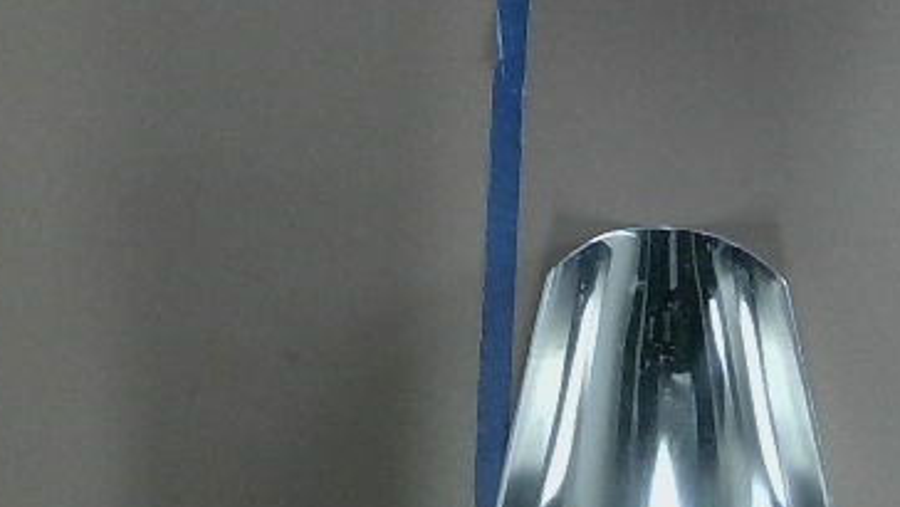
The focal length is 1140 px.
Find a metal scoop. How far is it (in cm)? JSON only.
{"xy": [658, 505], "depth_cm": 32.9}
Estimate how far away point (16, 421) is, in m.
0.35
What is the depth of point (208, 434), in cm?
35.3
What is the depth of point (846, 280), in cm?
35.5
